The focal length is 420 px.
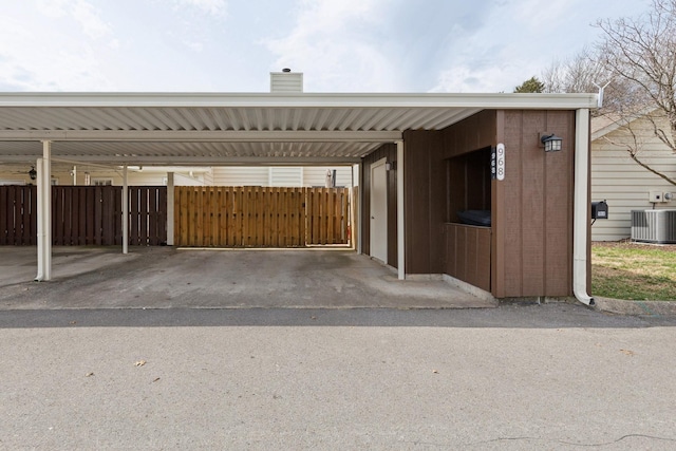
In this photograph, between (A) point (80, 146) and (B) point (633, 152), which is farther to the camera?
(B) point (633, 152)

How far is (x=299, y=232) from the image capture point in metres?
12.9

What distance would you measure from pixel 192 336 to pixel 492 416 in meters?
2.88

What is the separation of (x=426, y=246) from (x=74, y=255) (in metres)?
8.83

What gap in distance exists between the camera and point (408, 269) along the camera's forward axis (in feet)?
23.5

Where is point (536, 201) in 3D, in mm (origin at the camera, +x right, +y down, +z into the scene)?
(2575, -316, 5457)

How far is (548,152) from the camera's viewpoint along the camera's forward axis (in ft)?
17.9

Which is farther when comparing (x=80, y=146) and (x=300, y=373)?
(x=80, y=146)

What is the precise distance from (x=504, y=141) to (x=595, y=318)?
2401mm

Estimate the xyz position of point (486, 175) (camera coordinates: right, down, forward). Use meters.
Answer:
(2.49, -0.83, 7.04)

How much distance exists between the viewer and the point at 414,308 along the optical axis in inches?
210

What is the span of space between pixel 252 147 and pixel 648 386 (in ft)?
25.2

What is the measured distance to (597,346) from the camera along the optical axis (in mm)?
3957

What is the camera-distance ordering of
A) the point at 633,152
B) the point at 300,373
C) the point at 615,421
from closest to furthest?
the point at 615,421, the point at 300,373, the point at 633,152

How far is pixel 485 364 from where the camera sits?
3.51 meters

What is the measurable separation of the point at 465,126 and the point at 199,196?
897cm

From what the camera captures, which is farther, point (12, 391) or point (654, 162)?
point (654, 162)

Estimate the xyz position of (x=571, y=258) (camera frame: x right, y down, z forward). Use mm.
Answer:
(3059, 428, 5488)

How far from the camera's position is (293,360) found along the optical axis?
3568 mm

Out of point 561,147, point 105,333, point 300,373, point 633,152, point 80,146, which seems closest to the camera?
point 300,373

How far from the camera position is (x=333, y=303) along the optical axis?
18.2 feet

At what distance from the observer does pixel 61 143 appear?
8484 millimetres

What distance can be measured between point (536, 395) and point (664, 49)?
12785 mm
